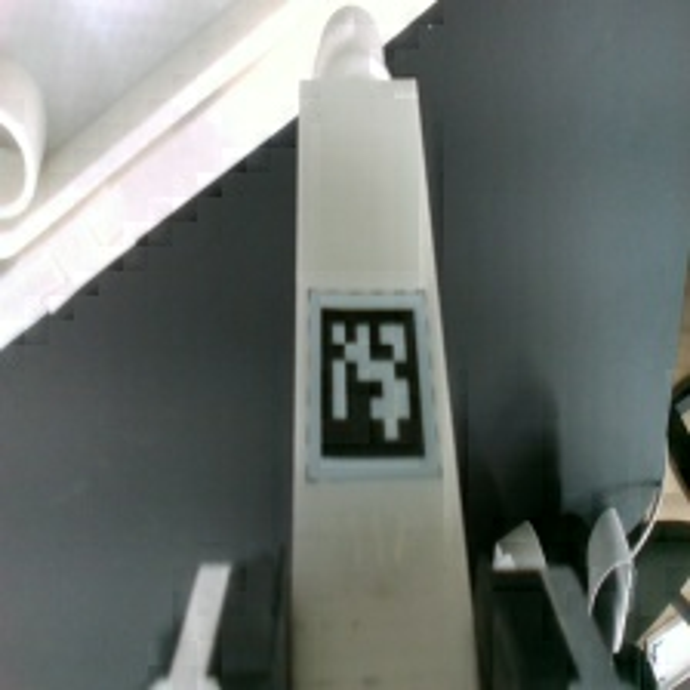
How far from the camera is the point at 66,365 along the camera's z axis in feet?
0.998

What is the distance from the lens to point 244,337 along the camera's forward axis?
12.87 inches

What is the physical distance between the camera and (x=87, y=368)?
0.309m

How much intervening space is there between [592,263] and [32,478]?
16.40 inches

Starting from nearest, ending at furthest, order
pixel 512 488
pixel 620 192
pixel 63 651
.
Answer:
pixel 620 192 < pixel 63 651 < pixel 512 488

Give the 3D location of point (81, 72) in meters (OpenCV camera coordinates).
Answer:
(-0.127, -0.071, 0.232)

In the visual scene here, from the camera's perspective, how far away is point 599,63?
0.303m

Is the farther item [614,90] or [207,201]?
[614,90]

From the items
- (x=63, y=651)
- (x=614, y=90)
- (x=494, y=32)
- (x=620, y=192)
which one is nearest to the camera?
(x=494, y=32)

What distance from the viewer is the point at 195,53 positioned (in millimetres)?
231

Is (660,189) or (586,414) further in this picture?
(586,414)

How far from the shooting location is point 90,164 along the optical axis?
0.743 feet

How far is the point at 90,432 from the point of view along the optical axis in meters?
0.332

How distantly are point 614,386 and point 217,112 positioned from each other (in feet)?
1.273

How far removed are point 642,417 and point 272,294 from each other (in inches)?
15.14

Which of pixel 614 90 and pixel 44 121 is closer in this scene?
pixel 44 121

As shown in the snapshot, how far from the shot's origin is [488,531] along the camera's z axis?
504mm

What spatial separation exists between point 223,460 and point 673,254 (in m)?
0.370

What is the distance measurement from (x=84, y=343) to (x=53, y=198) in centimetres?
8.7

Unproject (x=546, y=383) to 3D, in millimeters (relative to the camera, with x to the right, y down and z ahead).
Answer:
(171, 21, 424)

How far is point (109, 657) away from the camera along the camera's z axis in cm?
44.3

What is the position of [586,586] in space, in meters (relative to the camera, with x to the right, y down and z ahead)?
(0.225, 0.132, 0.465)

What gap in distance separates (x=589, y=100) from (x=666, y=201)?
0.105 meters
